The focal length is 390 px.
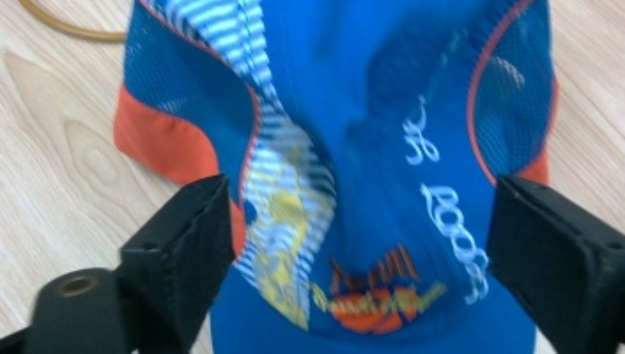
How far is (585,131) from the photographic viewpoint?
19.5 centimetres

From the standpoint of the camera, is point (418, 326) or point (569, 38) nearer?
point (418, 326)

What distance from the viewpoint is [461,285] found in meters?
0.136

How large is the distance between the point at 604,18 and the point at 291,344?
0.780 feet

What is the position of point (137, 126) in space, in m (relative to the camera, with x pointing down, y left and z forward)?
(-0.022, 0.076, 0.171)

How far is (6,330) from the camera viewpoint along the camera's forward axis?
0.193 metres

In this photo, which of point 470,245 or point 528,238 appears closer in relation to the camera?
point 528,238

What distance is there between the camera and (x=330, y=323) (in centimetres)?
14.4

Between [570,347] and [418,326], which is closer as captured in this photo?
[570,347]

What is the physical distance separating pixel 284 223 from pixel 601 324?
0.310ft

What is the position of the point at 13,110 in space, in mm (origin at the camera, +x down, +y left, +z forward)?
(-36, 162, 214)

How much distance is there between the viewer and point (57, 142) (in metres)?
0.210

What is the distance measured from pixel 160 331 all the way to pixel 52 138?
0.186 meters

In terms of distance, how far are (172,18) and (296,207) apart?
0.245ft

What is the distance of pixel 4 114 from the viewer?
0.214 metres

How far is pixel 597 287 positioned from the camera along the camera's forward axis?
6.2 centimetres

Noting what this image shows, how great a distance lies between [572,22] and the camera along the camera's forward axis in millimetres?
207
